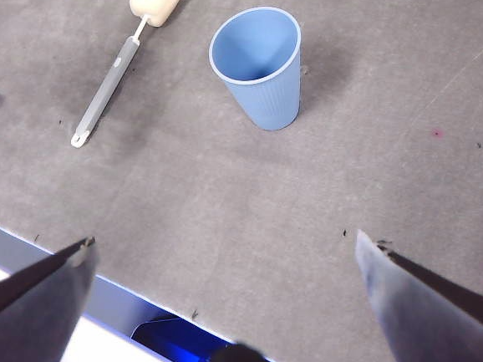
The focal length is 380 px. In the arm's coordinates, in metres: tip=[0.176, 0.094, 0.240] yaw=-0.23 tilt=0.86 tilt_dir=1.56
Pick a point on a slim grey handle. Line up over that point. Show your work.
Slim grey handle: at (129, 49)
Going straight down, the gripper lands at: (291, 318)
Gap right in the image: about -0.191 m
Gap up in the image: about 0.332 m
Image right, in the arm's axes = (cos(yaw), sin(yaw)) = (cos(-0.23), sin(-0.23)) = (0.974, -0.228)
Image up, in the arm's axes = (-sin(yaw), cos(yaw)) = (0.228, 0.974)
Move = gap right * image right + gap up * image up = -0.191 * (0.974, -0.228) + 0.332 * (0.228, 0.974) = (-0.110, 0.367) m
New position = tip + move = (0.176, 0.094) + (-0.110, 0.367) = (0.066, 0.461) m
Length of the move = sqrt((-0.110)^2 + 0.367^2) = 0.383 m
Lined up to begin with (within 0.02 m)? 0.383 >= 0.02, so no
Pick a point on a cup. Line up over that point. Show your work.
Cup: at (255, 58)
Going straight down, the gripper lands at: (291, 318)
Gap right in the image: about -0.016 m
Gap up in the image: about 0.246 m
Image right, in the arm's axes = (cos(yaw), sin(yaw)) = (cos(-0.23), sin(-0.23)) = (0.974, -0.228)
Image up, in the arm's axes = (-sin(yaw), cos(yaw)) = (0.228, 0.974)
Move = gap right * image right + gap up * image up = -0.016 * (0.974, -0.228) + 0.246 * (0.228, 0.974) = (0.041, 0.243) m
New position = tip + move = (0.176, 0.094) + (0.041, 0.243) = (0.217, 0.337) m
Length of the move = sqrt(0.041^2 + 0.243^2) = 0.246 m
Lined up to begin with (within 0.02 m)? 0.246 >= 0.02, so no
